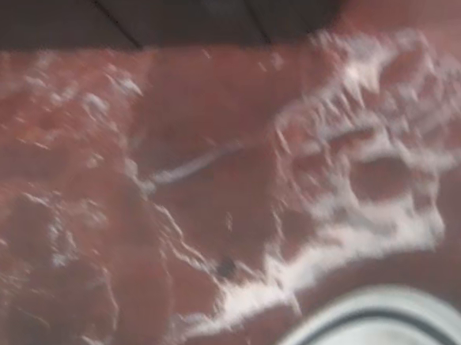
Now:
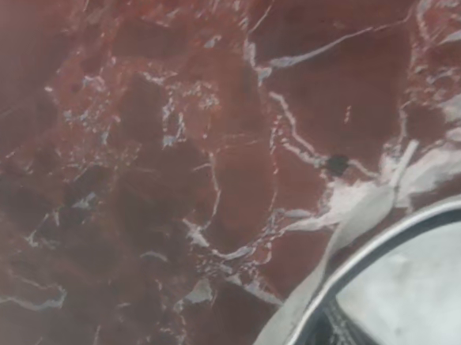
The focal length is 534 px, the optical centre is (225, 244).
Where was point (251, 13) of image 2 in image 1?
[128, 133]
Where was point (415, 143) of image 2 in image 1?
[292, 243]
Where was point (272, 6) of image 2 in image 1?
[148, 127]
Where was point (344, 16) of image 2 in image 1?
[215, 134]
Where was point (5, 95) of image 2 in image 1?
out of view
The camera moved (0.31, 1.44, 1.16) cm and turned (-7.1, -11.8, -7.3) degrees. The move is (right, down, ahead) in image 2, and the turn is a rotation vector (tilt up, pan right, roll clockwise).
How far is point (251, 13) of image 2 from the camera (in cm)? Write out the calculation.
Match in image 1: (128, 133)
Lens distortion: small, but non-square pixels can throw off triangulation
Depth by eye: about 25.2 cm
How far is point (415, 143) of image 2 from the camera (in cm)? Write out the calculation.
Match in image 1: (292, 243)
Lens distortion: small, but non-square pixels can throw off triangulation
Depth by eye: about 19.9 cm
